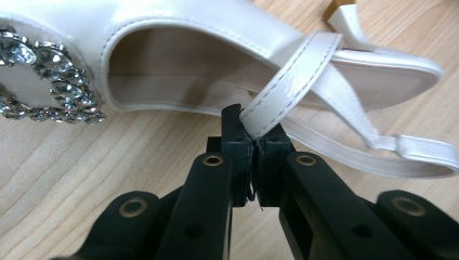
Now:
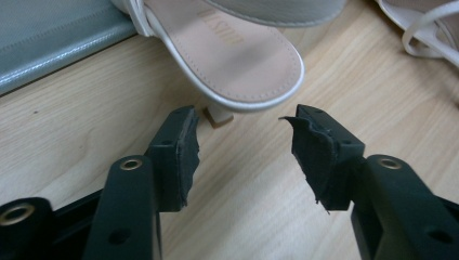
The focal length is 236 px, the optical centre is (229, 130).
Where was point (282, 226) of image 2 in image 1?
hidden
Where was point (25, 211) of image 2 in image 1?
on the gripper
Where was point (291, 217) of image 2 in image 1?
hidden
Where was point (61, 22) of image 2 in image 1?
out of view
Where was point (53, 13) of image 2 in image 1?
out of view
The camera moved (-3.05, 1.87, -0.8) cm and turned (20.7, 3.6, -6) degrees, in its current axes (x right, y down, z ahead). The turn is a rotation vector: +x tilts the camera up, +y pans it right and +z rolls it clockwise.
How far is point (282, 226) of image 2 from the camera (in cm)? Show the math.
Same point in image 1: hidden, so can't triangulate
Estimated depth ≈ 14.1 cm
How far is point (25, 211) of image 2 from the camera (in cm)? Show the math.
Same point in image 1: it moves with the camera, so can't triangulate
Estimated depth ≈ 5.8 cm
